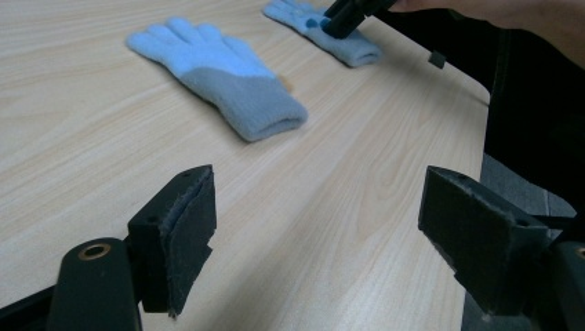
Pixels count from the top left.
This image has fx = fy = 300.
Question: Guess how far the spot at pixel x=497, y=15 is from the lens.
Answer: About 0.275 meters from the camera.

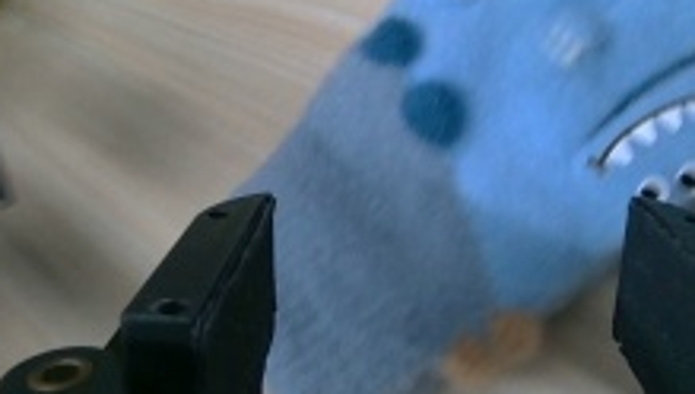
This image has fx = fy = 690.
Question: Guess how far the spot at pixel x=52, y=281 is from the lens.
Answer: About 0.216 meters from the camera.

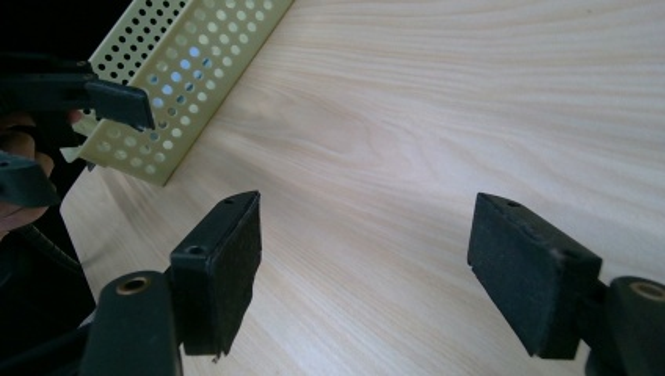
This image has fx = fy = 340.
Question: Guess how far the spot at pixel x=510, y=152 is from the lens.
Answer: About 0.172 meters from the camera.

